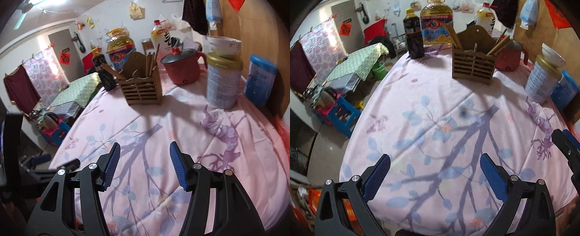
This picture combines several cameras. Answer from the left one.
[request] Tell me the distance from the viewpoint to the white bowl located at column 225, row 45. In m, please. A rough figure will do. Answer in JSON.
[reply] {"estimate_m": 0.20}
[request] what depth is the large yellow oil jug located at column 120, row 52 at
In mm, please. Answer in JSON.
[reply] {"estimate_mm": 538}
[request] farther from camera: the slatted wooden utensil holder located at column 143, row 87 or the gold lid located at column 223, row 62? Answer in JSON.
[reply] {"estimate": "slatted wooden utensil holder"}
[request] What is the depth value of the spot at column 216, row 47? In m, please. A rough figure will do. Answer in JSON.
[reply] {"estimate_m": 0.23}
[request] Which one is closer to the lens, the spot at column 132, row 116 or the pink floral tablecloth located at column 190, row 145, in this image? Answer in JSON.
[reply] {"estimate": "pink floral tablecloth located at column 190, row 145"}
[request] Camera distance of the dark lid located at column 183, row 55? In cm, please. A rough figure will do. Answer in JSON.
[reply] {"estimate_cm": 38}
